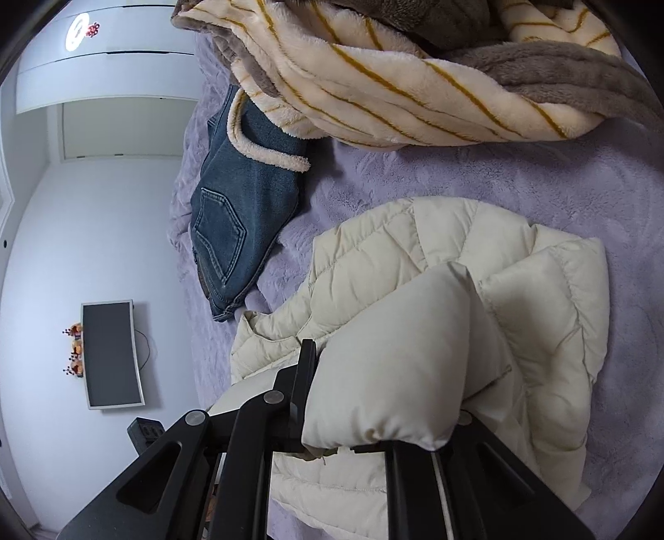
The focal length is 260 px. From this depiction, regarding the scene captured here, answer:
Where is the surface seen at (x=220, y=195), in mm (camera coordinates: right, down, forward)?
(-148, -123, 323)

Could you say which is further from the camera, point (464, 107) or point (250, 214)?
point (250, 214)

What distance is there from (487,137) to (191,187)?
87.8 cm

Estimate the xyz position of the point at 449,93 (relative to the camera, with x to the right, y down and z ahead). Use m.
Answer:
(0.048, -0.073, 0.070)

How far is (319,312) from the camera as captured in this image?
0.678ft

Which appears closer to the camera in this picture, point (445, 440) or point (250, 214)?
point (445, 440)

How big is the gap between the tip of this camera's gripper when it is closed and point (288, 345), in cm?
14.2

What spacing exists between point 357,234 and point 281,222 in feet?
0.48

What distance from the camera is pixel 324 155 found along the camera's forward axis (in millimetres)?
248

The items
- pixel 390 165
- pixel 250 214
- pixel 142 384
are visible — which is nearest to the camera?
pixel 390 165

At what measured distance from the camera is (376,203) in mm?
197

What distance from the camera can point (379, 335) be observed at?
0.07m

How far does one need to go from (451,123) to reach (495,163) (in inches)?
1.90

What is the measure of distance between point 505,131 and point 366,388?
116 mm

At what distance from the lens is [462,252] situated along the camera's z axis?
0.407 ft

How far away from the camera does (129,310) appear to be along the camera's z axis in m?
1.38

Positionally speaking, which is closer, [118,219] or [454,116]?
[454,116]

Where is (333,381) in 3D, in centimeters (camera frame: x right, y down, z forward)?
(0.2, 2.9, 7.2)

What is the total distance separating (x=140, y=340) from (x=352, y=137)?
6.054ft

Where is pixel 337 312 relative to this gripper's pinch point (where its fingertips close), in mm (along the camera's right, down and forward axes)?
(7, -15, 62)

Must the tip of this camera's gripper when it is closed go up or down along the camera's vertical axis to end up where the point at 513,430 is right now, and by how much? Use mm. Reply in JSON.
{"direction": "down", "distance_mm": 20}

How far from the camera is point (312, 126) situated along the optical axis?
0.614ft

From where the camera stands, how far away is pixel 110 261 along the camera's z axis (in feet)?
4.70

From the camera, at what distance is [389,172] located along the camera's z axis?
0.18 meters

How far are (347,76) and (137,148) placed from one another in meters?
2.85

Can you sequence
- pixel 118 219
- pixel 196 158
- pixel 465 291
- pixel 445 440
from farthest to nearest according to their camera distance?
1. pixel 118 219
2. pixel 196 158
3. pixel 465 291
4. pixel 445 440

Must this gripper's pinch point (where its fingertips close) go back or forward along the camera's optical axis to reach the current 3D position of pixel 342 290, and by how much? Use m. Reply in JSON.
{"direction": "forward", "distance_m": 0.054}
